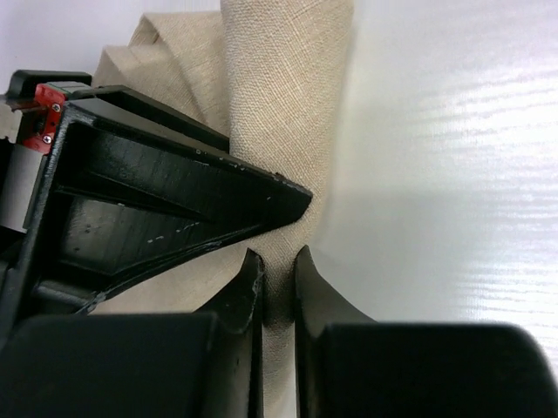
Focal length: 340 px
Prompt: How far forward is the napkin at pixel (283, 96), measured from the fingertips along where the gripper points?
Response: ~0.031 meters

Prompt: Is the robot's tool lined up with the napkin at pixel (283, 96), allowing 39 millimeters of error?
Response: nope

